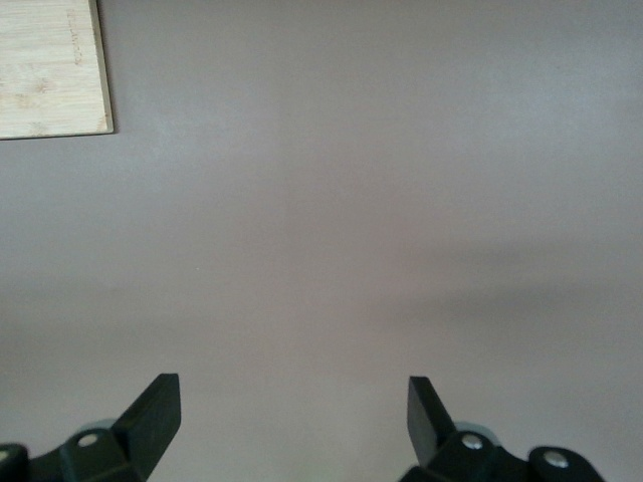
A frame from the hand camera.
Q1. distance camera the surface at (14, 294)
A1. Approximately 23.3 inches.

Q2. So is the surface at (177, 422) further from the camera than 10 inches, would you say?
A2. No.

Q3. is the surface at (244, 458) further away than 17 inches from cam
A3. Yes.

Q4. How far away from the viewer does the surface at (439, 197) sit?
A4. Approximately 21.9 inches.

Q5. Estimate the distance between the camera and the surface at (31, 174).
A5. Approximately 21.9 inches.

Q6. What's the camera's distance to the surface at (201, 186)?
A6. Approximately 21.9 inches.

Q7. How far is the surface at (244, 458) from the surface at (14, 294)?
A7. Approximately 17.5 inches.

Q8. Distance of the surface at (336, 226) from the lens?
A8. Approximately 22.3 inches.

